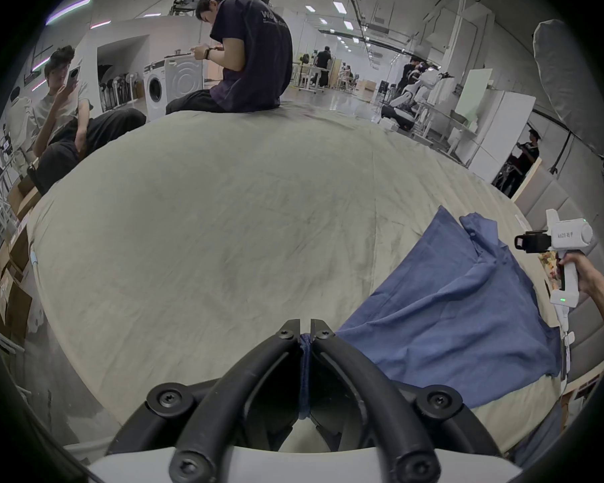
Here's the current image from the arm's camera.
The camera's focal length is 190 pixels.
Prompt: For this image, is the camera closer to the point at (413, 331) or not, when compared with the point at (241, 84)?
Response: Yes

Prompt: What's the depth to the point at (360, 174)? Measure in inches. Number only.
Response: 14.5

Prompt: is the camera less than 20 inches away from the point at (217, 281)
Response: Yes

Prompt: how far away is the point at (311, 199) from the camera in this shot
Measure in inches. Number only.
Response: 11.3

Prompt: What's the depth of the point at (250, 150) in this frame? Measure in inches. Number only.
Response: 14.6

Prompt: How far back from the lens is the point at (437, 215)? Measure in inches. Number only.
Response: 12.4

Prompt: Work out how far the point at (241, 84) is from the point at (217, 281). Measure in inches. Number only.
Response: 27.1

